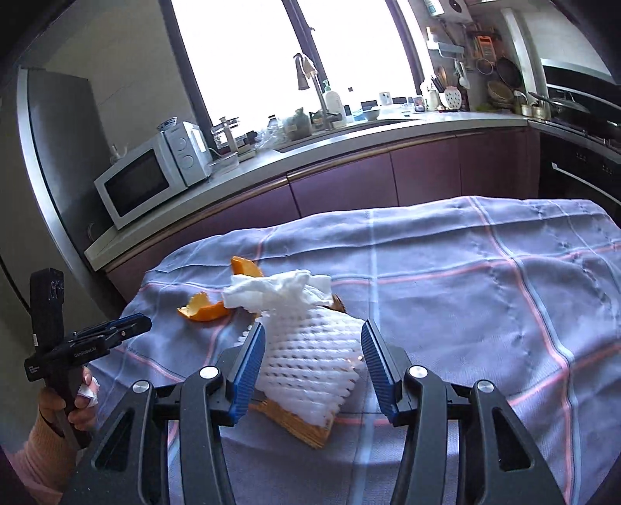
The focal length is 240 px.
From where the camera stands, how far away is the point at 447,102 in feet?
3.32

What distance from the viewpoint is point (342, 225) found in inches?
13.44

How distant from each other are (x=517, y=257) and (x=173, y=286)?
0.49 m

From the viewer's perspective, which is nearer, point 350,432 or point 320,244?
point 350,432

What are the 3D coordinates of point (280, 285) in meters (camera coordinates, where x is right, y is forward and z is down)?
(-0.023, 0.172, 0.012)

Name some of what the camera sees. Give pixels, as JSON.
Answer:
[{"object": "foam fruit net", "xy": [311, 361]}]

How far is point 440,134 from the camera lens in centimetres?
67.2

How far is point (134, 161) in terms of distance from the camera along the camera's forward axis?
61.7cm

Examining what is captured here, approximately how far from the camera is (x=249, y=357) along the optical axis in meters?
0.09

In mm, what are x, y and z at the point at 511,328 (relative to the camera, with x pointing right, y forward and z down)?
(172, 148, 52)

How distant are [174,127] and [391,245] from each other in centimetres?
81.3

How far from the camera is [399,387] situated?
0.236ft

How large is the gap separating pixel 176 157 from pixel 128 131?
1.824 feet

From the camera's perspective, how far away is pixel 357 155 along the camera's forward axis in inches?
25.57

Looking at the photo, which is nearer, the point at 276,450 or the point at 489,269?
the point at 276,450

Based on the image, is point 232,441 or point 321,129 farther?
point 321,129

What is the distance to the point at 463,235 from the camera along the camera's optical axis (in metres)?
0.25

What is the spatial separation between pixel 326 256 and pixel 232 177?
1.548 ft
